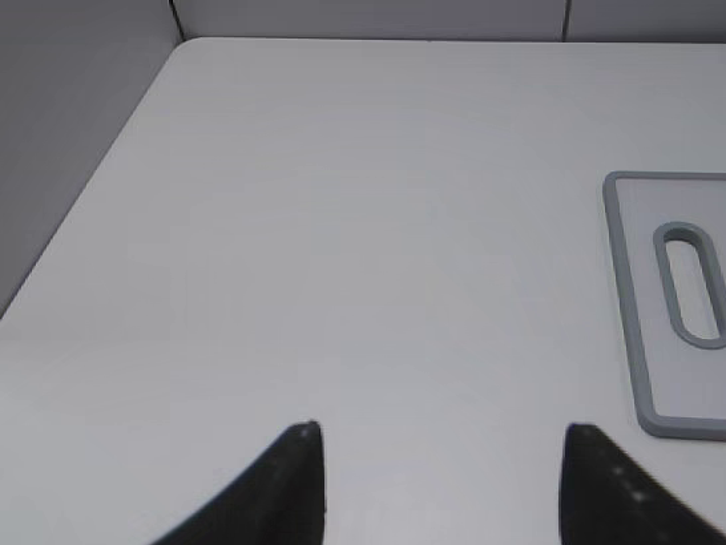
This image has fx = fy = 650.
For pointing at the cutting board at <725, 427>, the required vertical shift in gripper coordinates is down.
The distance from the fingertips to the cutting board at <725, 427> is 0.29 m.
